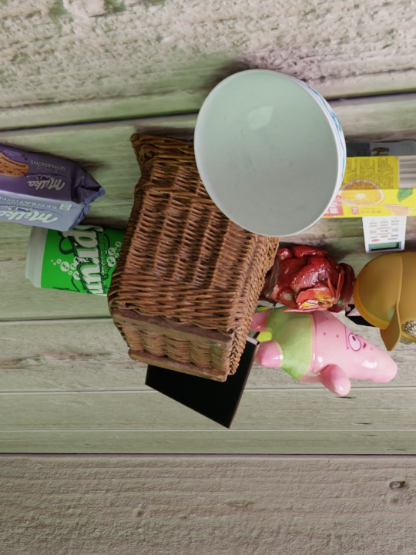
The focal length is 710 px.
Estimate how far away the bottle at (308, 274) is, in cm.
94.3
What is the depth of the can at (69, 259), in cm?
90.1
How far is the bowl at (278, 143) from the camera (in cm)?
63.5
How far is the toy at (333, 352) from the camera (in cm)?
100.3
